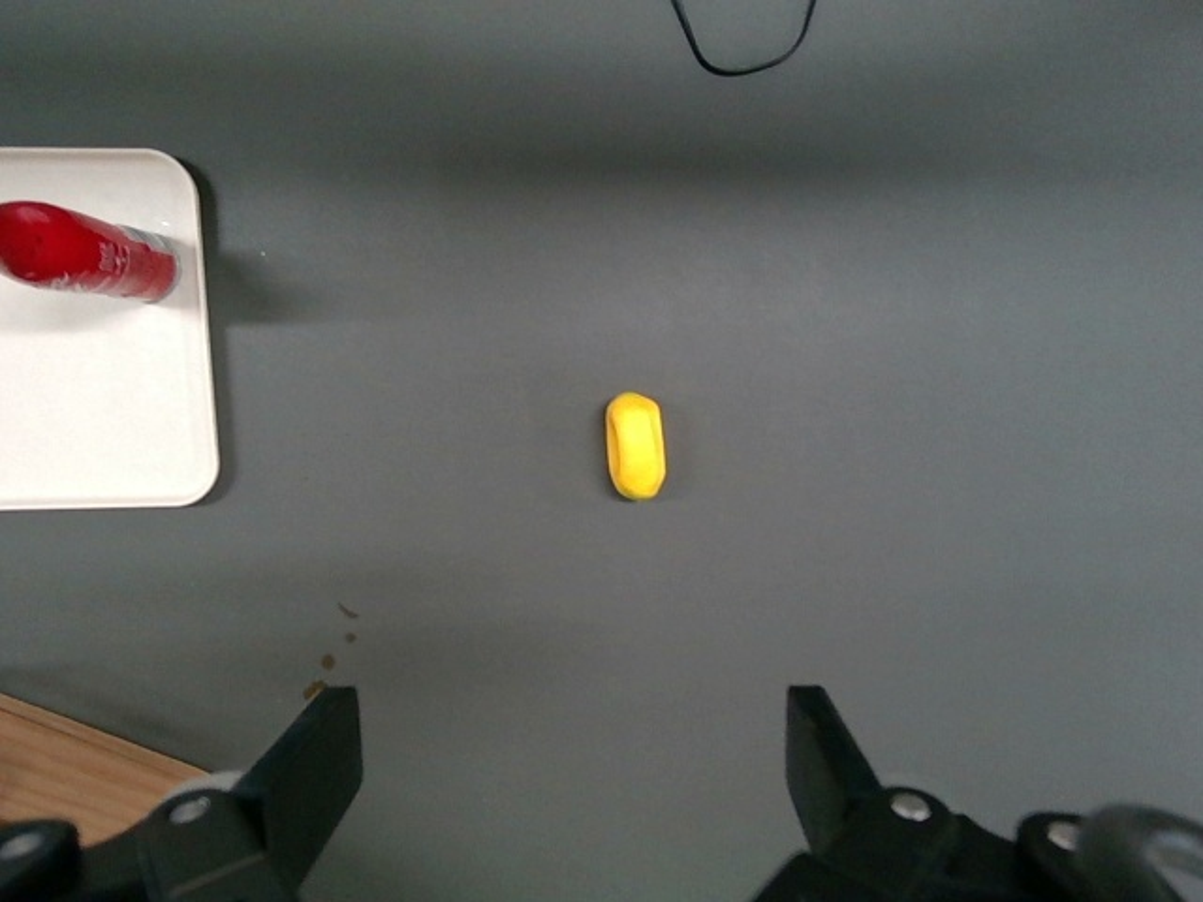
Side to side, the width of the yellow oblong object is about 42 mm.
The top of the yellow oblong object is 46 mm above the table.
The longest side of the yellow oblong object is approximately 82 mm.
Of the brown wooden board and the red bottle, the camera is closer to the red bottle.
